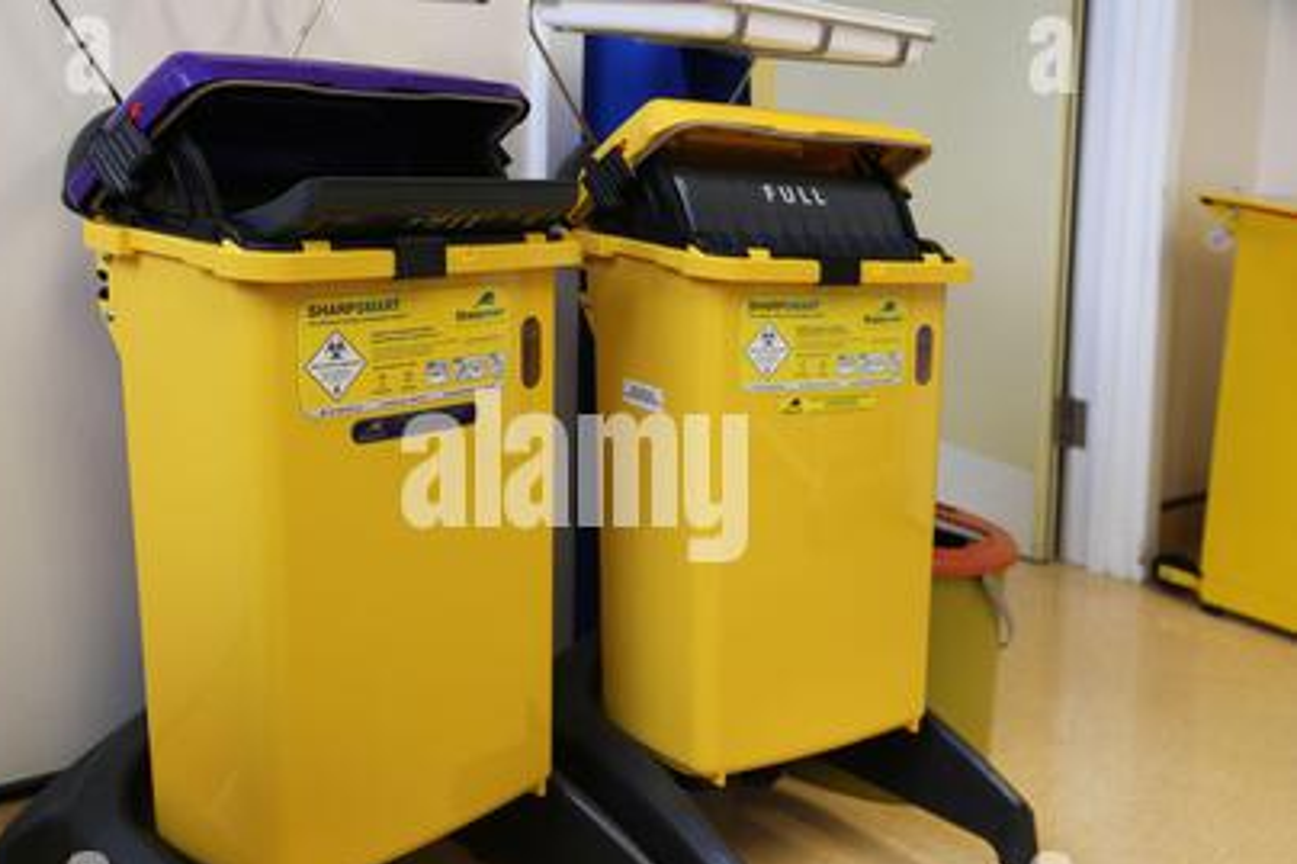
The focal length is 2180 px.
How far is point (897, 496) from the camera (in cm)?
218.4
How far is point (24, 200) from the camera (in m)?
2.220
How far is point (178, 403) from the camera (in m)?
1.897
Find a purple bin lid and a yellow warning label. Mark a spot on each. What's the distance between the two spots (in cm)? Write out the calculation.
Purple bin lid: pixel (274, 72), depth ~ 185.3 cm
Yellow warning label: pixel (402, 348), depth ~ 189.4 cm
Difference in the image plane ~ 25.5 cm
Depth difference = 189.4 - 185.3 = 4.1 cm
Total distance = sqrt(difference in the image plane**2 + depth difference**2) = sqrt(25.5**2 + 4.1**2) = 25.8 cm
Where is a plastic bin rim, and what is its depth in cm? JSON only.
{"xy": [322, 255], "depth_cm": 180.2}
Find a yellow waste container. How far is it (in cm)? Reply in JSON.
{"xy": [313, 467], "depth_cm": 185.8}
